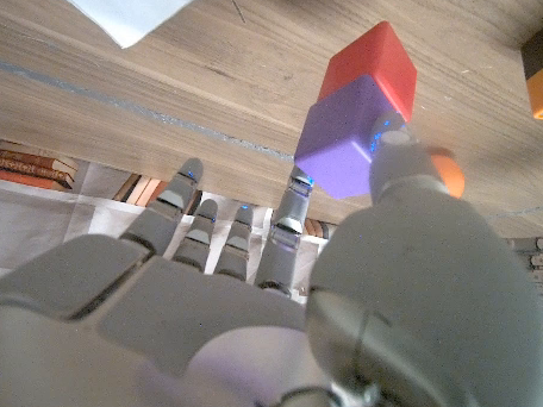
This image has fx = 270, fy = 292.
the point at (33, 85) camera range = 34 centimeters
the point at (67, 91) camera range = 34 centimeters
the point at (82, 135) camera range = 44 centimeters
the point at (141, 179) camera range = 58 centimeters
